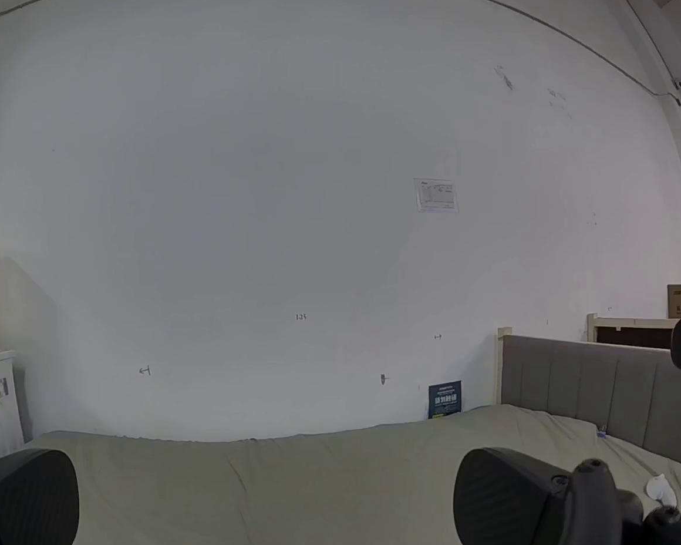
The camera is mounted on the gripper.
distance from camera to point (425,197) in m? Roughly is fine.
Point (425,197) sits about 1.5 m away.
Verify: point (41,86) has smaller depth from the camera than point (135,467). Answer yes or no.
no
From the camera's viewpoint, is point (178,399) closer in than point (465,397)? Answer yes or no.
yes
